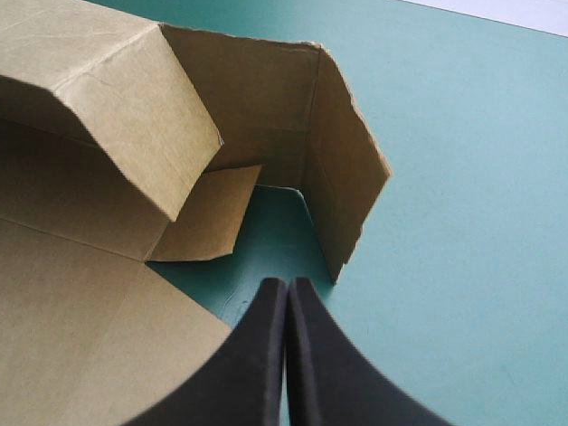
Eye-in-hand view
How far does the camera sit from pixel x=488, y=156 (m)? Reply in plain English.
Pixel x=488, y=156 sits about 0.477 metres away.
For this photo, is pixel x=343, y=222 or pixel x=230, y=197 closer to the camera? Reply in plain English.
Closer: pixel x=343, y=222
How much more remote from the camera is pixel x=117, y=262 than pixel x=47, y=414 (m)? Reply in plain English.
Around 0.061 metres, I think.
